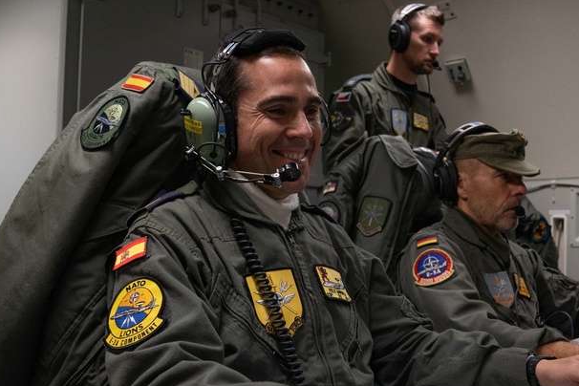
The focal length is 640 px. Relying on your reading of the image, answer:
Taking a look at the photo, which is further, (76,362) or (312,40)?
(312,40)

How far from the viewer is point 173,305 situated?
1.05m

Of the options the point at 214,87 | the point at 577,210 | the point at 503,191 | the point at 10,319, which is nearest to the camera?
the point at 10,319

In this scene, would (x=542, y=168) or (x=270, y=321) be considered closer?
(x=270, y=321)

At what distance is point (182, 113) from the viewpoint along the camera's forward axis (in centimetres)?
138

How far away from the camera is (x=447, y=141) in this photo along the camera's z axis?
231cm

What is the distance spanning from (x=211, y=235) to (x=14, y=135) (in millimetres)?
1755

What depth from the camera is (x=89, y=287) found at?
1.26m

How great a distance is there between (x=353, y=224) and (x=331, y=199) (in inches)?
5.4

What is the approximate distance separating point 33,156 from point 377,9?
1.96 m

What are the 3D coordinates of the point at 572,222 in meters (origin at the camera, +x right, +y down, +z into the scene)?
(1.44, 0.15, 3.16)

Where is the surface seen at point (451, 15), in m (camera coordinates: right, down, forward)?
(0.84, -0.92, 3.31)

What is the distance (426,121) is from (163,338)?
257 centimetres

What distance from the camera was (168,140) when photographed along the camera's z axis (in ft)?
4.57

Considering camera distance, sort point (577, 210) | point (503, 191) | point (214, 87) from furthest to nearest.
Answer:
point (577, 210)
point (503, 191)
point (214, 87)

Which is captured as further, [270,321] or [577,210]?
[577,210]

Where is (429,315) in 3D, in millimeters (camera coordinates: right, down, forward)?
(403, 353, 1809)

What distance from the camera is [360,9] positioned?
357 centimetres

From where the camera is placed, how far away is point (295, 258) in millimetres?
1341

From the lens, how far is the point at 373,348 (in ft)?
4.86

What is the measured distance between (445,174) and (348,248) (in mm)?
854

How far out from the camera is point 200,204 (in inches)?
51.7

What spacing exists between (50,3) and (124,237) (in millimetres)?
1600
